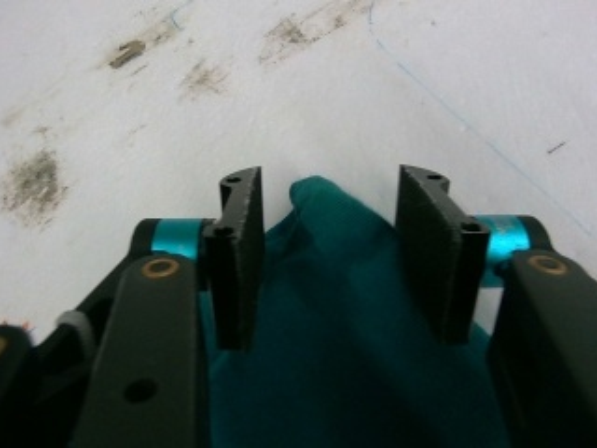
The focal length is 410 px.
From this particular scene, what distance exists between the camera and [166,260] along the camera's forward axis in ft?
0.244

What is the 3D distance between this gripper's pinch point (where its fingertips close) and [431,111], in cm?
5.3

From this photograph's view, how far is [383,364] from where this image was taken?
8.7 cm

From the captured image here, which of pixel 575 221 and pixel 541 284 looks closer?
pixel 541 284

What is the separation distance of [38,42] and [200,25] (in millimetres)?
87

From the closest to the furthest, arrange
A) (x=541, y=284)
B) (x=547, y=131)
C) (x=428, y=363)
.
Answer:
(x=541, y=284) < (x=428, y=363) < (x=547, y=131)

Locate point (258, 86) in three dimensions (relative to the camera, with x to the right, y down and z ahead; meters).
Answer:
(-0.014, -0.049, 0.144)

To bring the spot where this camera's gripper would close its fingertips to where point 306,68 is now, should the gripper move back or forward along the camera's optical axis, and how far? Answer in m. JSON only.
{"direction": "forward", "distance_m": 0.030}

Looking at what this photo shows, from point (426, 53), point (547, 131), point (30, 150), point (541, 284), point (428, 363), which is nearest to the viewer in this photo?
point (541, 284)

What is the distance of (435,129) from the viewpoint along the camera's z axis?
120mm

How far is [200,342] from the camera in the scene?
6.0cm

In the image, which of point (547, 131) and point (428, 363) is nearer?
point (428, 363)

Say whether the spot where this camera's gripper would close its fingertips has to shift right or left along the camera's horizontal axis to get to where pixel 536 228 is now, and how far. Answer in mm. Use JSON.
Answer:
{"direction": "right", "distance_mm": 39}

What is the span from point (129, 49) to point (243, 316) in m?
0.141

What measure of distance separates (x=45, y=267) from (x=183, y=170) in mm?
57

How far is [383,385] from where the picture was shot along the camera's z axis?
8.6 centimetres

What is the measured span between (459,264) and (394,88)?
2.95 inches

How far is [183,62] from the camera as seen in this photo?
159 millimetres

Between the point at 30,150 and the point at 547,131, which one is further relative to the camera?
the point at 30,150

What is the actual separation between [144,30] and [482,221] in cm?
16.0

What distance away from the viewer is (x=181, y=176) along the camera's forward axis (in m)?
0.137

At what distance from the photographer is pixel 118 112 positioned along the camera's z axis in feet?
0.516

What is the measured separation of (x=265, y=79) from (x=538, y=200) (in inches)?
3.76

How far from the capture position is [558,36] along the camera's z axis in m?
0.122

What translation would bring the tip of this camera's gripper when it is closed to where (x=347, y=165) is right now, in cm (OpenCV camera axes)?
(0.6, -2.4, 1.1)

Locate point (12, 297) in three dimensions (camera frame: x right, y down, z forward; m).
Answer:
(-0.097, 0.025, 0.136)

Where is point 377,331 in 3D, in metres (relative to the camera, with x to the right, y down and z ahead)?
(0.018, 0.024, 0.090)
